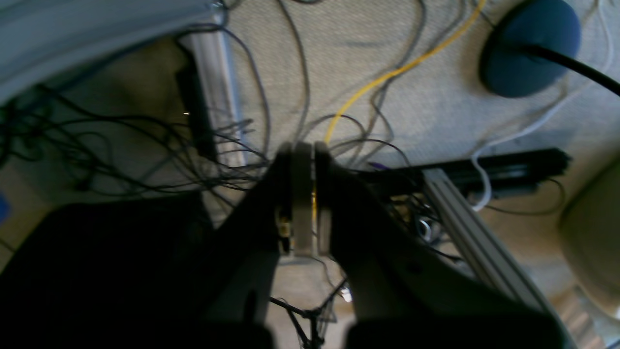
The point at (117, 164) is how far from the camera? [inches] Somewhere near 28.5 inches.
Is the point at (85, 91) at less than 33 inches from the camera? yes
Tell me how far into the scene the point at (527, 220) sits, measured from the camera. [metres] 1.030 metres.
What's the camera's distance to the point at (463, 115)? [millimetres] The camera is 748 millimetres from the point at (463, 115).
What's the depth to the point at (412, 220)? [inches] The point at (412, 220) sits about 36.4 inches away.
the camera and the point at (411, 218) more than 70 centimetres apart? yes
